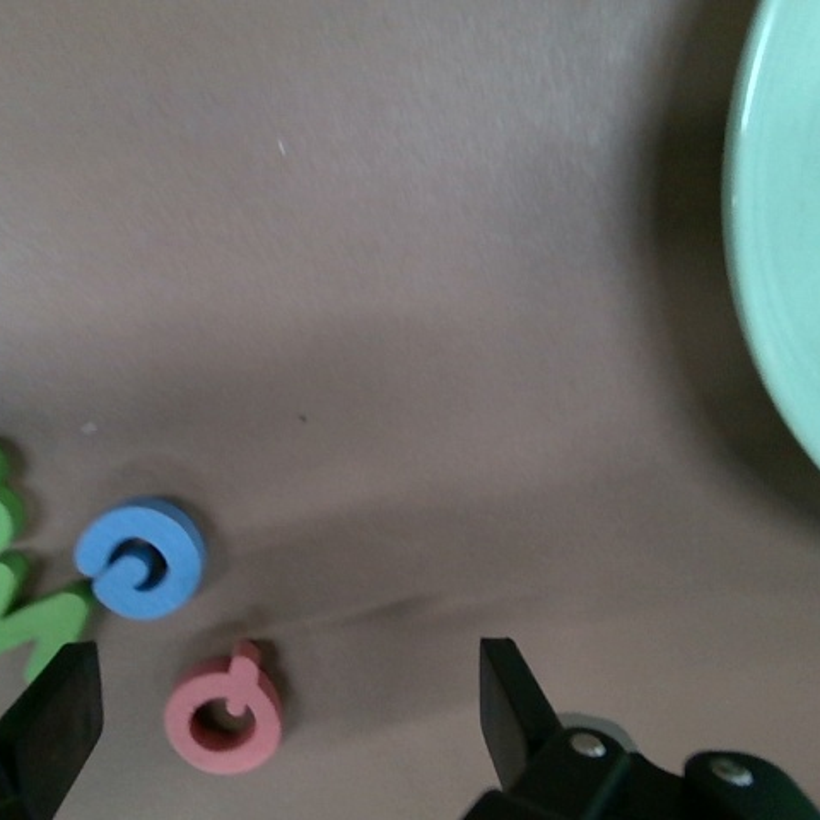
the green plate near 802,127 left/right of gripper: right
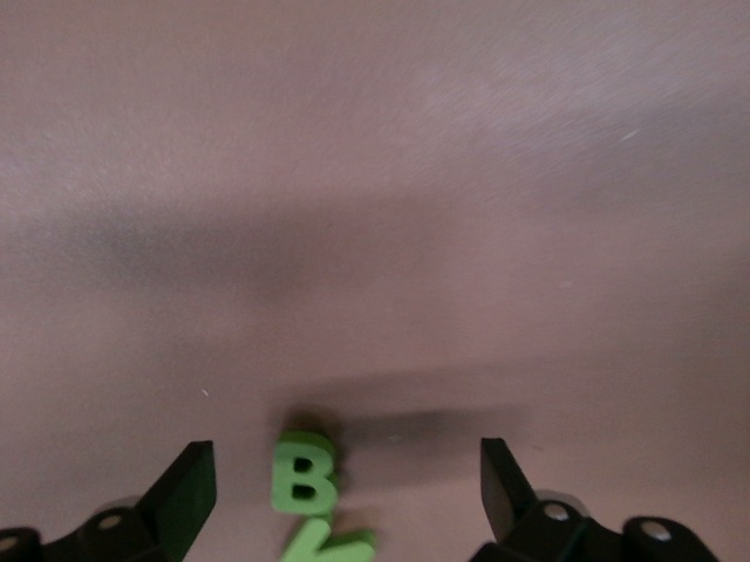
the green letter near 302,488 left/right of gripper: left
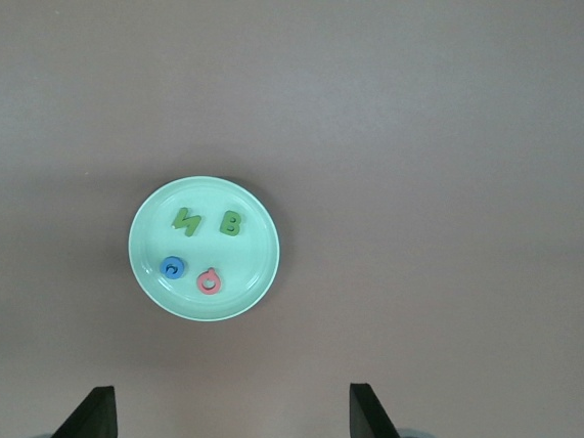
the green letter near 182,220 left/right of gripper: left
